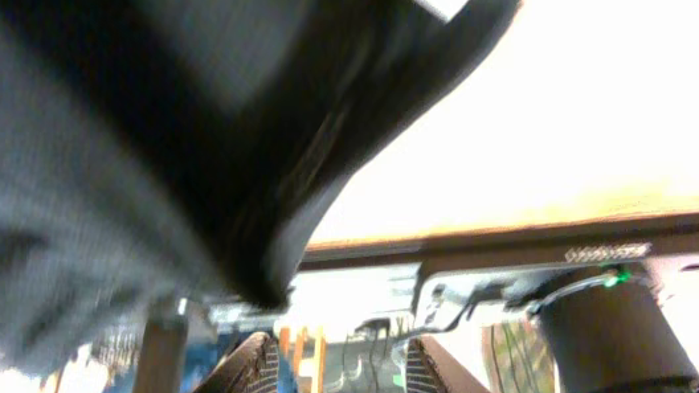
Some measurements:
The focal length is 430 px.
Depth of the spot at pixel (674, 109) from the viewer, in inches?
Depth: 7.4 inches.
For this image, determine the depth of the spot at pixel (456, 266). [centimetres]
Roughly 23.7 centimetres.
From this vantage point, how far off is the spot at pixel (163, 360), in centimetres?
24.2 centimetres, roughly.
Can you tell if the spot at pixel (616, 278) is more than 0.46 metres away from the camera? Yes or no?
no
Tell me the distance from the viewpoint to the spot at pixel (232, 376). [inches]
Its depth is about 2.8 inches.
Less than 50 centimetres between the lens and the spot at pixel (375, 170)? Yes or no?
yes
